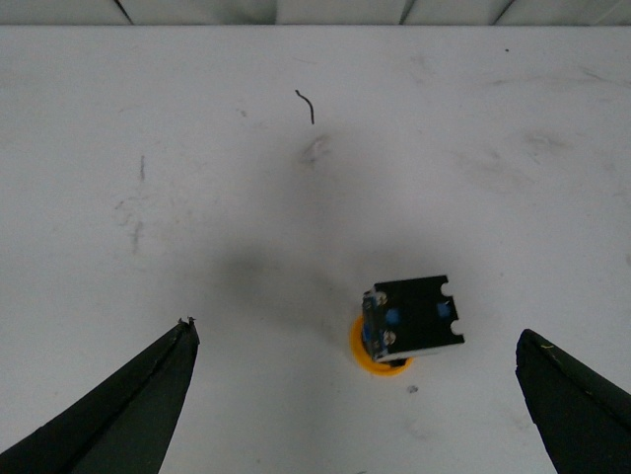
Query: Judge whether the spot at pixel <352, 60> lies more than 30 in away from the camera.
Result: no
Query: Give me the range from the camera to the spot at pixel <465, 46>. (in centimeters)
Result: 33.3 cm
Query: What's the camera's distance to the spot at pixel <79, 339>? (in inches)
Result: 8.7 in
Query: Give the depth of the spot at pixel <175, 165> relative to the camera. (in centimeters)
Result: 27.1 cm
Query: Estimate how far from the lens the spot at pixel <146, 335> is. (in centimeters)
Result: 22.4 cm
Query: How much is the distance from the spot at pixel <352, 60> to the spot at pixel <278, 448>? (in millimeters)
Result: 284 mm
